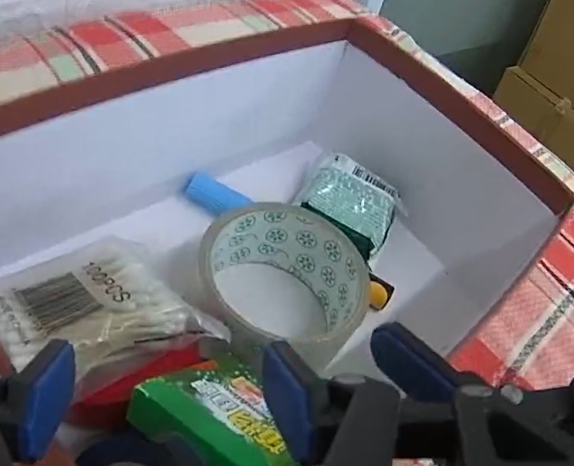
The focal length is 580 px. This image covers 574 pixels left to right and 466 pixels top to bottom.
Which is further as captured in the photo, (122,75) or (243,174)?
(243,174)

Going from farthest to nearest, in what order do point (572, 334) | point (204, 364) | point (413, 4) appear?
1. point (413, 4)
2. point (572, 334)
3. point (204, 364)

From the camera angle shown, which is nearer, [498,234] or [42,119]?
[42,119]

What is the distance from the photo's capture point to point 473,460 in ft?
0.251

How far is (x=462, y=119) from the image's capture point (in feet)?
1.029

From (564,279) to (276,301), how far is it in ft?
0.768

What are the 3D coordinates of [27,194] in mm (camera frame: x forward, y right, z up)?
(239, -116, 17)

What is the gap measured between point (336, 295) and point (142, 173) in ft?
0.390

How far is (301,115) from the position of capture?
1.201 ft

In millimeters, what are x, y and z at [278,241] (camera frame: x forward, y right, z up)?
(299, -4, -5)

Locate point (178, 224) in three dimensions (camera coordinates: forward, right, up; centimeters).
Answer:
(31.9, -6.1, 0.5)

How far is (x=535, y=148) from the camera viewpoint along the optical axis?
0.513 m

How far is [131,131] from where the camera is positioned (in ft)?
0.865

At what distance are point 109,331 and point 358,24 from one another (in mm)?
241

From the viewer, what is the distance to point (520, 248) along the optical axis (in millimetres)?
308

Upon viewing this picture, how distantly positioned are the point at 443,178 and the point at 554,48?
1.031 m

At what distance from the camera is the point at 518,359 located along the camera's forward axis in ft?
1.078

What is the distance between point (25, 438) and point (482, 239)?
291 mm

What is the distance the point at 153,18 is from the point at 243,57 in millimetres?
217

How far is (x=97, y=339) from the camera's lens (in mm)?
196

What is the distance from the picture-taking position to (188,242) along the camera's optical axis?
12.35 inches

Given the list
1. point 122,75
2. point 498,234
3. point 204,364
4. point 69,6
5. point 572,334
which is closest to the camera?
point 204,364

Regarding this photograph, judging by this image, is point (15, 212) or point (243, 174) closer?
point (15, 212)
